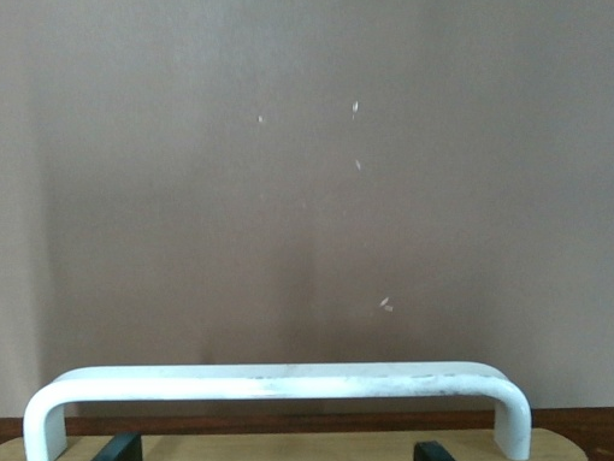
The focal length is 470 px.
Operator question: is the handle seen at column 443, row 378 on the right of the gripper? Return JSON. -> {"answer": true}
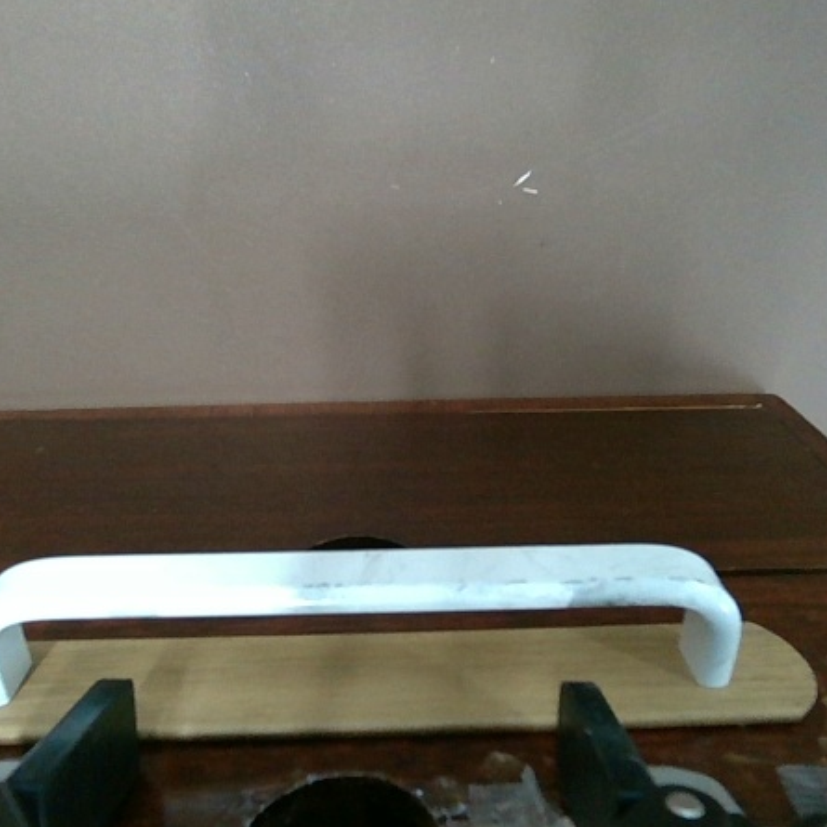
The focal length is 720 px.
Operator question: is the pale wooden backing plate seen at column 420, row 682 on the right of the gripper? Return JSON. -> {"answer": true}
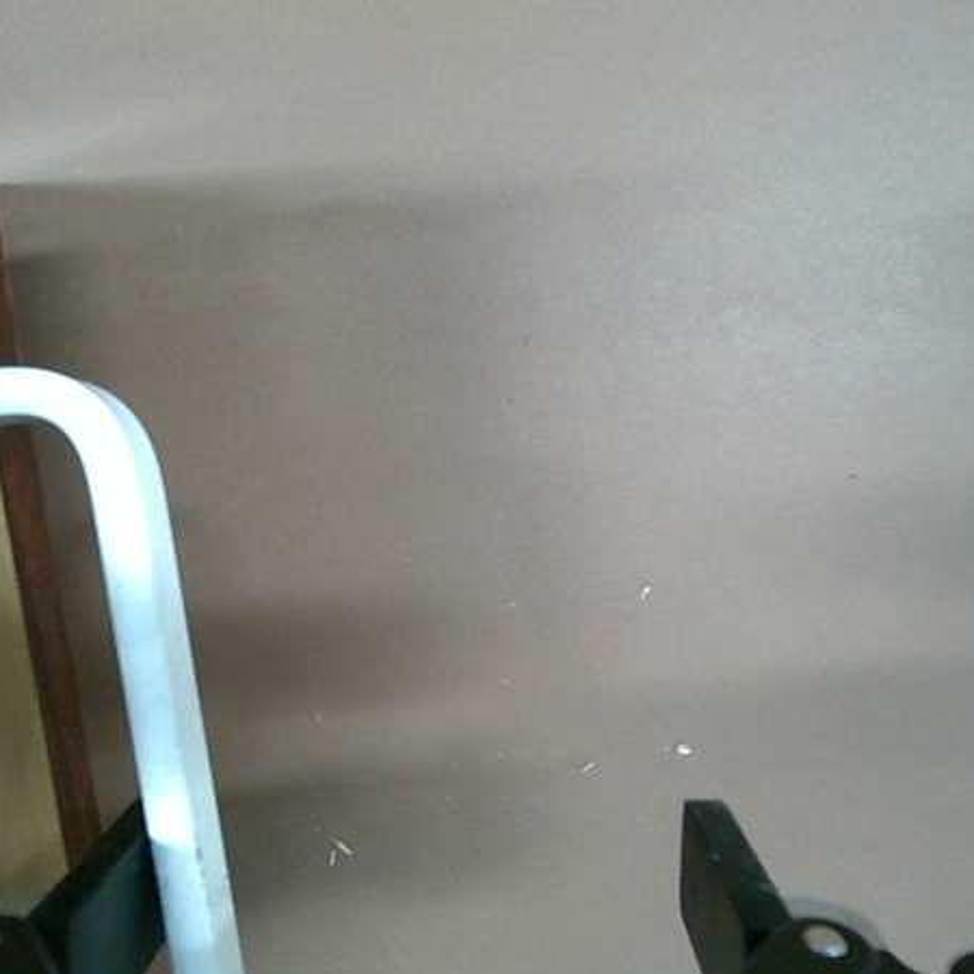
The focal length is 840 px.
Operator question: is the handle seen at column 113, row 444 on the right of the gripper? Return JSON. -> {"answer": false}
